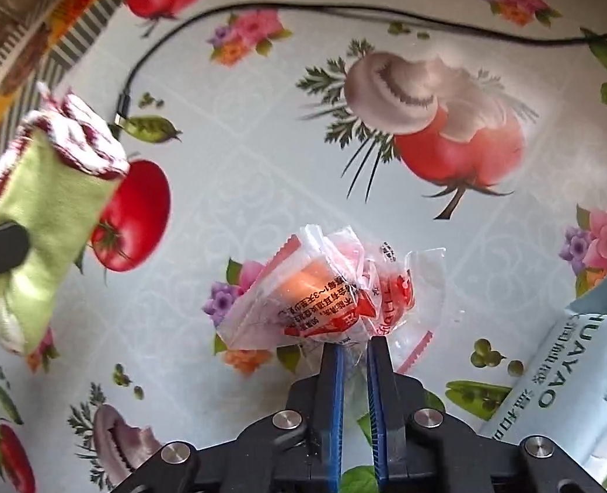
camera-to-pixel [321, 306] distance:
10.4 cm
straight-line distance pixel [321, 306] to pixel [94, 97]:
24.7 cm
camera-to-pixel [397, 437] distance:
7.1 cm
